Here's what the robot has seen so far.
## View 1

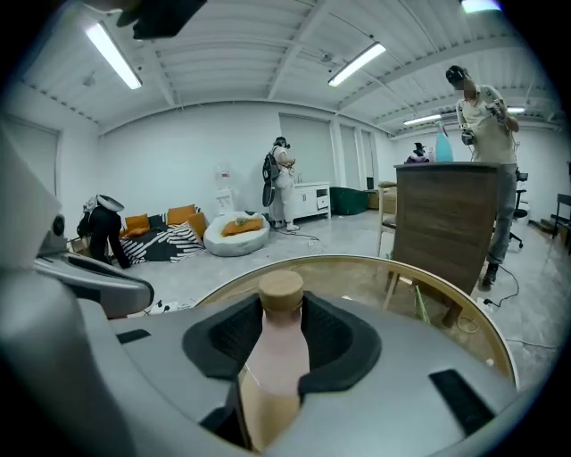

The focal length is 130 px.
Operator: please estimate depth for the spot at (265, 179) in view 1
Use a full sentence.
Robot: The camera sees the spot at (265, 179) in view 1 at a depth of 2.20 m.
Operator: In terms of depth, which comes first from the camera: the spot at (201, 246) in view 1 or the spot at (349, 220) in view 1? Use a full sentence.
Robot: Between the spot at (201, 246) in view 1 and the spot at (349, 220) in view 1, the one more in the foreground is the spot at (201, 246) in view 1.
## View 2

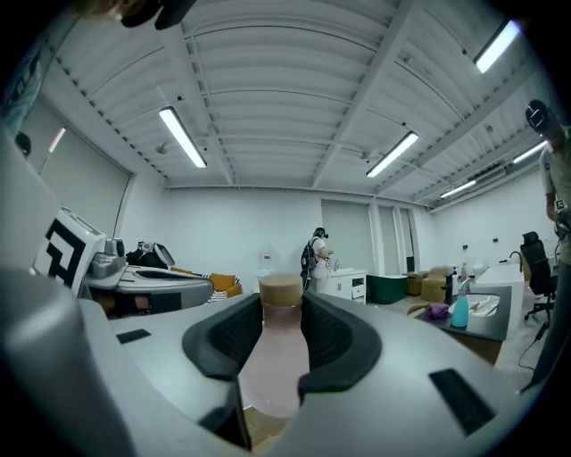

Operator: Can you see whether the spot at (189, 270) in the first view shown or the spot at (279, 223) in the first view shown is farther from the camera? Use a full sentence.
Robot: Seen from the camera, of the spot at (189, 270) in the first view shown and the spot at (279, 223) in the first view shown the further one is the spot at (279, 223) in the first view shown.
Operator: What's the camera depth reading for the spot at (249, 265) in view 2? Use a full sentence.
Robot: Looking through the camera, the spot at (249, 265) in view 2 is about 2.68 m away.
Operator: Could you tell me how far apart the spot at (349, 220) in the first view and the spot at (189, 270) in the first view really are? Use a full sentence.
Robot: distance from the spot at (349, 220) in the first view to the spot at (189, 270) in the first view is roughly 2.68 m
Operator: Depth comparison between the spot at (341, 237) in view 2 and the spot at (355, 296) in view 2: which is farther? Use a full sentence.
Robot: Comparing how far the spot at (341, 237) in view 2 and the spot at (355, 296) in view 2 are from the camera, the farther is the spot at (341, 237) in view 2.
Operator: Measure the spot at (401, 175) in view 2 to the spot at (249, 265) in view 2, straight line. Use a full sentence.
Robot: The estimated distance from the spot at (249, 265) in view 2 to the spot at (401, 175) in view 2 is 3.87 m.
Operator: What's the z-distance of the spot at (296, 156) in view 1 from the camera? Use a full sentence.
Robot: Judging by eye, the spot at (296, 156) in view 1 is 2.88 m from the camera.
